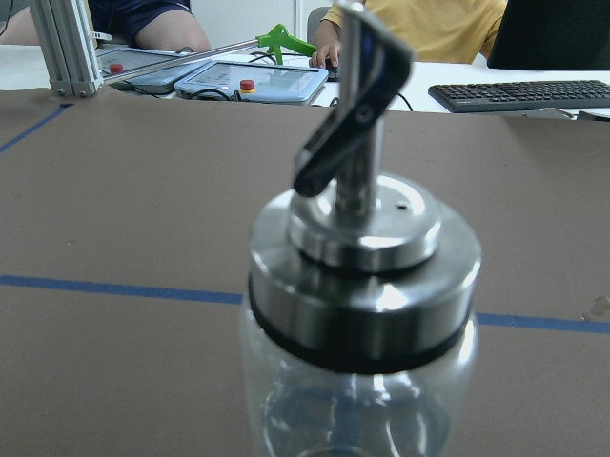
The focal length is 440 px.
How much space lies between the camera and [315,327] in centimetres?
8.4

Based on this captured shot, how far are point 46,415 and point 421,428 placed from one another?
21.9 centimetres

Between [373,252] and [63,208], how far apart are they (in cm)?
39.8

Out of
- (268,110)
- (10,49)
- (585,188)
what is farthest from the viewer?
(10,49)

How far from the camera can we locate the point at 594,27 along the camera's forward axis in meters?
0.665

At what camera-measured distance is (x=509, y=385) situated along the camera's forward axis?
260 mm

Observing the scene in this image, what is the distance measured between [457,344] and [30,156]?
53.0 cm

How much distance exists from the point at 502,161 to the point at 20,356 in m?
0.492

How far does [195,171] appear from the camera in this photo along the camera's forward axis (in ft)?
1.538

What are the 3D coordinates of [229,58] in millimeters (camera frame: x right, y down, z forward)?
(-201, -441, 1152)

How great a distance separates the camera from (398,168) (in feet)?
1.594

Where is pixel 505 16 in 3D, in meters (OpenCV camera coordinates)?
(0.294, -0.311, 0.648)

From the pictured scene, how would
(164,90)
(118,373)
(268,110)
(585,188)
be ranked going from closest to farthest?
1. (118,373)
2. (585,188)
3. (268,110)
4. (164,90)

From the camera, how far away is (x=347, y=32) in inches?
3.01

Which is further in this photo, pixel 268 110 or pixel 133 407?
pixel 268 110

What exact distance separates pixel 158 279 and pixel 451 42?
1261mm

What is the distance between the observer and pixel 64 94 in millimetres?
631

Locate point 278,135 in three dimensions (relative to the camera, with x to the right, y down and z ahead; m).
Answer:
(-0.034, -0.115, 0.552)

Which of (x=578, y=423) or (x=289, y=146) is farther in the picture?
(x=289, y=146)

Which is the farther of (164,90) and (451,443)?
(164,90)

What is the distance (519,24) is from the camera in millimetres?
653

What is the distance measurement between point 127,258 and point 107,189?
0.118 m

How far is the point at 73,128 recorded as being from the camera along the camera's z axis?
55.6cm
